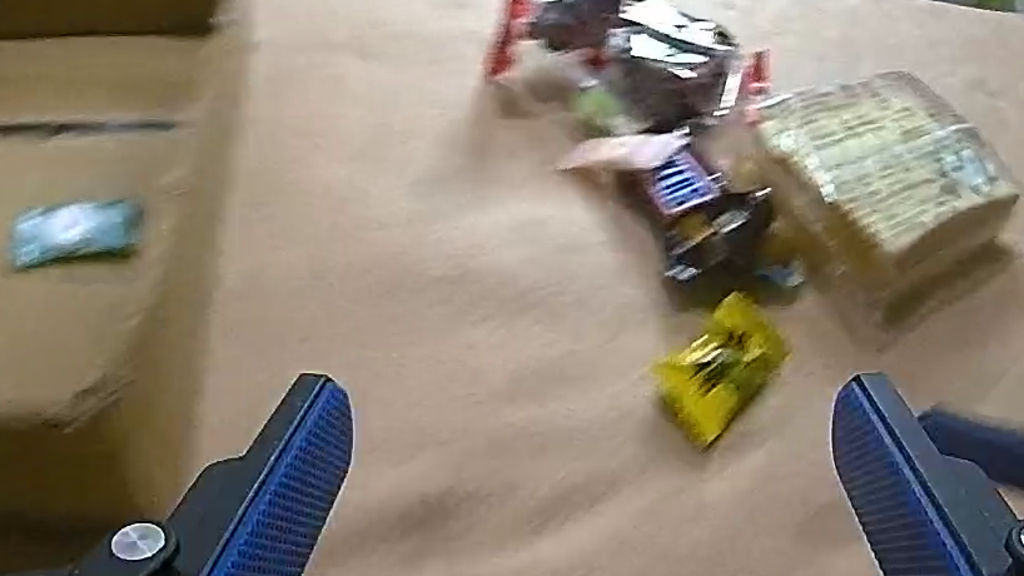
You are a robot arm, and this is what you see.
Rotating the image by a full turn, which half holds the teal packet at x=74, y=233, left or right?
left
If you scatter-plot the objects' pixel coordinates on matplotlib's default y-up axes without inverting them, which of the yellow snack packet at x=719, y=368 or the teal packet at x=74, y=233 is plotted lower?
the teal packet
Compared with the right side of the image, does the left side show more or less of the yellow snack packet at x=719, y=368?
less
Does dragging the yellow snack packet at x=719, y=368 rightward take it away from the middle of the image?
yes
